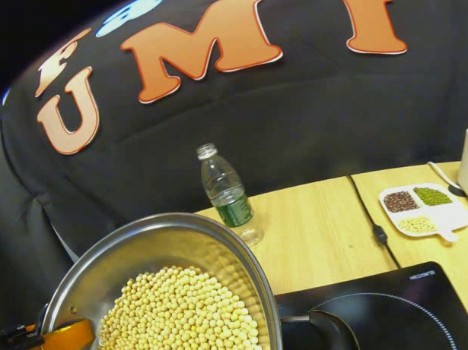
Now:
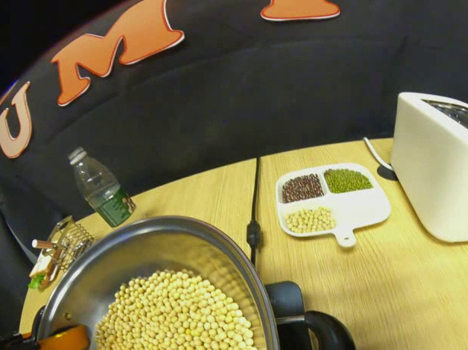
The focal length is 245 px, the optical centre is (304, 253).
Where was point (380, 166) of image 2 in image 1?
[449, 186]
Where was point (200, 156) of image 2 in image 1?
[296, 172]
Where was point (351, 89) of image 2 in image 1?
[420, 122]
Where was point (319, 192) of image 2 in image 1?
[415, 205]
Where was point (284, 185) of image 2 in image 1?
[385, 199]
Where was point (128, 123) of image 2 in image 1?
[230, 134]
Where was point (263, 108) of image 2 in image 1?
[355, 135]
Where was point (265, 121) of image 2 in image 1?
[355, 145]
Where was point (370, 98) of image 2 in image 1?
[433, 129]
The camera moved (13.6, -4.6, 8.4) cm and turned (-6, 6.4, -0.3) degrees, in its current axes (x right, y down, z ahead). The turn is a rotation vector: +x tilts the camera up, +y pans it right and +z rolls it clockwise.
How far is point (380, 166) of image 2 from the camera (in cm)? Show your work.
In image 1: (449, 186)
Lens distortion: too large to triangulate
Estimated depth ~ 35.7 cm
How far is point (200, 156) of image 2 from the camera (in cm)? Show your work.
In image 1: (296, 172)
Lens distortion: too large to triangulate
Estimated depth ~ 43.2 cm
